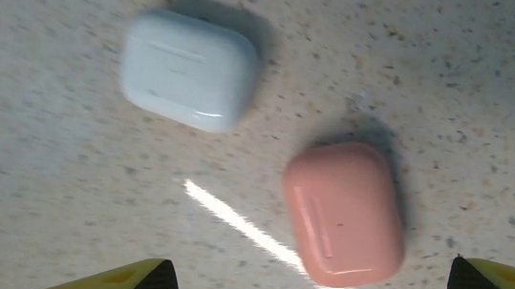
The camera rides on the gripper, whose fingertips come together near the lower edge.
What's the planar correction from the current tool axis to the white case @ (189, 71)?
5.0 cm left, 3.0 cm up

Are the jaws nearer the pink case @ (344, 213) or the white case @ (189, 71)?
the pink case

